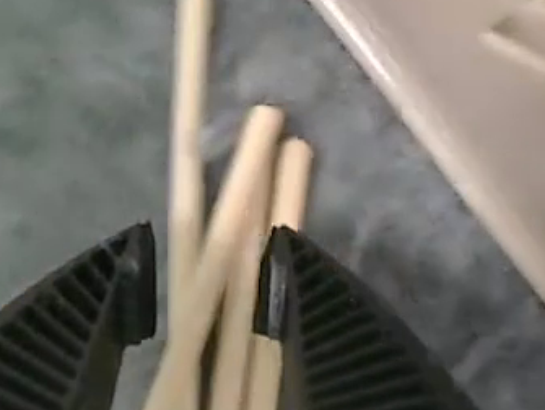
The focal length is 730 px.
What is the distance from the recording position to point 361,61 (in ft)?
0.487

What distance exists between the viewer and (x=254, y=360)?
14.4cm

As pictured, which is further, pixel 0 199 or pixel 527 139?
pixel 0 199

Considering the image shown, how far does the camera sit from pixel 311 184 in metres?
0.150

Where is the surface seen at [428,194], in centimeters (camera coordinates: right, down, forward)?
(3.1, -0.2, 15.2)

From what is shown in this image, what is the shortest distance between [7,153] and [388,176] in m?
0.077

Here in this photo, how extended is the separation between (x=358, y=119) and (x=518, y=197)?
0.034 m

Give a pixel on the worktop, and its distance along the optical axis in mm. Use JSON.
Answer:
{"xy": [33, 116], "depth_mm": 145}

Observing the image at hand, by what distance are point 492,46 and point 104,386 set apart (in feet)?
0.247

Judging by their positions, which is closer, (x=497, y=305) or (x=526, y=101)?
(x=526, y=101)

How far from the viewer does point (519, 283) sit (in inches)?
5.98

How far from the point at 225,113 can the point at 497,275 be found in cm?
6.3

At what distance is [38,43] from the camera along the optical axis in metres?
0.147

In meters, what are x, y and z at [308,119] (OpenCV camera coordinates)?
(0.007, -0.018, 0.151)

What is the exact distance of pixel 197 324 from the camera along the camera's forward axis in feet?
0.472

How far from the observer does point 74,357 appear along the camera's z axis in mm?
97

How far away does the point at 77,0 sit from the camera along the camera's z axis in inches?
5.83

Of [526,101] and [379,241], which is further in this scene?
[379,241]
